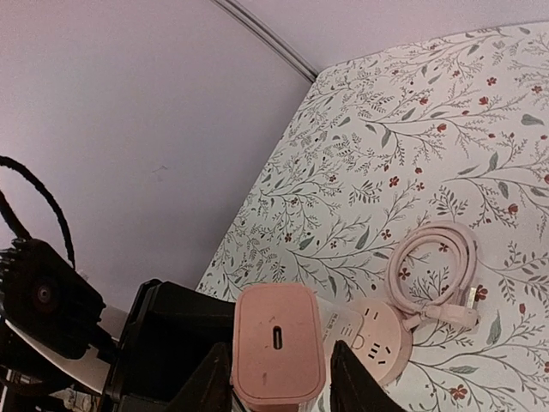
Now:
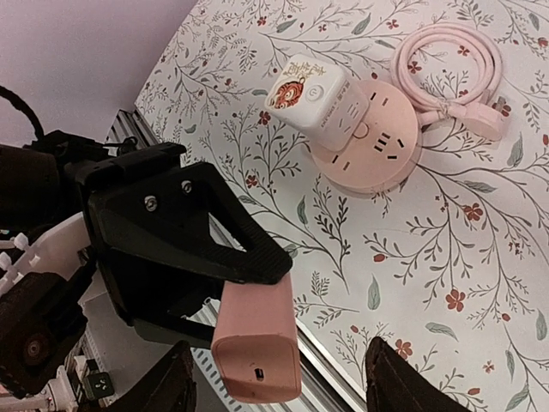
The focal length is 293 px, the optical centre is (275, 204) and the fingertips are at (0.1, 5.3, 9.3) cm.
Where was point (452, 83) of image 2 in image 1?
[435, 282]
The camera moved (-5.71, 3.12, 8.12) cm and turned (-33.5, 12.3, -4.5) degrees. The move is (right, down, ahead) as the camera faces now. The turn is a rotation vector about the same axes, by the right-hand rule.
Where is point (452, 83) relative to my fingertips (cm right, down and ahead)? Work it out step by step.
Match in image 1: (435, 282)
Lens distortion: too large to triangulate
Depth ≈ 21.9 cm
Right of the camera ≈ 16.2 cm
Down from the camera ≈ -11.0 cm
From the fingertips = (right, down, depth) - fingertips = (16.2, -11.0, 21.9) - (0.1, 5.3, 9.3) = (16.1, -16.3, 12.6) cm
Between the fingers? no
